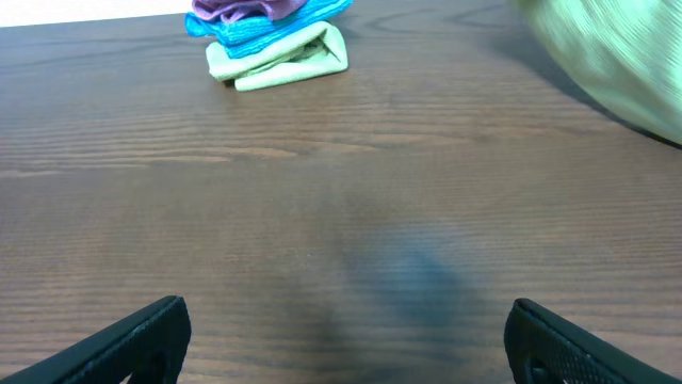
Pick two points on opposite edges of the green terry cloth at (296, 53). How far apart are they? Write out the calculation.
Real span ≈ 15.0 cm
Edge pixels: (209, 70), (344, 44)
Span in pixels = √((344 - 209)² + (70 - 44)²) = 137 px
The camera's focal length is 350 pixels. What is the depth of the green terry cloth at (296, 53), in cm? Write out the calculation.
Distance from the camera = focal length × real span / span in pixels = 350 × 15.0 / 137 = 38.3 cm
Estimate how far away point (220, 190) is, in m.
0.295
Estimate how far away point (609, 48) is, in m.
0.267
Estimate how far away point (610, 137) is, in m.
0.306
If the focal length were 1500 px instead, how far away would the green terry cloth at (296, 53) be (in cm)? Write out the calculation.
Distance from the camera = focal length × real span / span in pixels = 1500 × 15.0 / 137 = 164.2 cm
